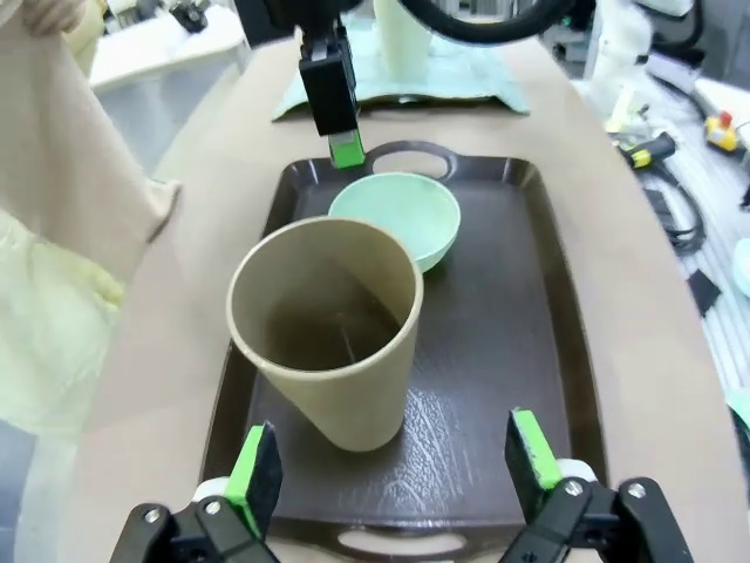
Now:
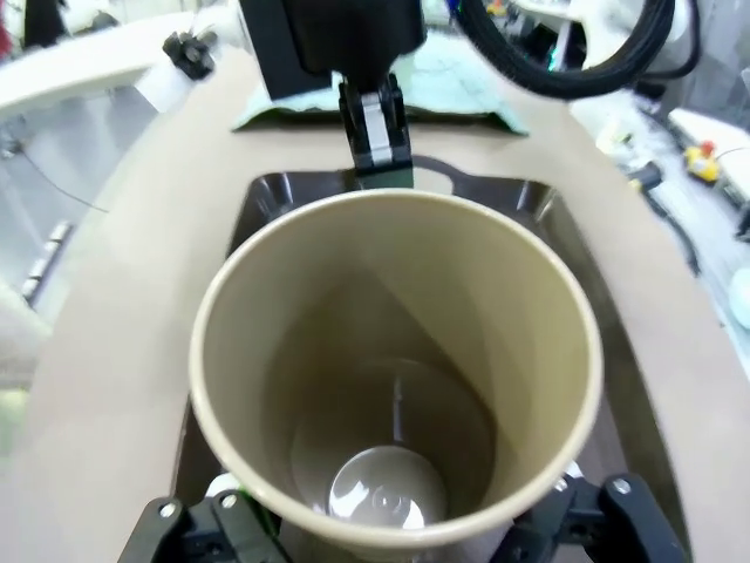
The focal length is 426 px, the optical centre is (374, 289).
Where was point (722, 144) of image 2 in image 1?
[742, 115]
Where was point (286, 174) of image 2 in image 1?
[311, 160]
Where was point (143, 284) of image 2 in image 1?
[203, 250]
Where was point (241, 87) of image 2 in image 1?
[280, 78]
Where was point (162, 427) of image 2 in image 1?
[216, 351]
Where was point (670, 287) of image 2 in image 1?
[638, 251]
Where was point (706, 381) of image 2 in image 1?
[657, 334]
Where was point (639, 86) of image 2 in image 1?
[678, 52]
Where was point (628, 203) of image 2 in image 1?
[614, 175]
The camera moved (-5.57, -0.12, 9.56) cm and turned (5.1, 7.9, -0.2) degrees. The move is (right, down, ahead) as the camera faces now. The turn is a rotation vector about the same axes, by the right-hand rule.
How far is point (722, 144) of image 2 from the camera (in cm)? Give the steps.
Match in image 1: (742, 115)
Lens distortion: too large to triangulate
Depth: about 80.0 cm
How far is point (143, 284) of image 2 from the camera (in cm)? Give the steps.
Match in image 1: (203, 250)
Lens distortion: too large to triangulate
Depth: about 31.3 cm
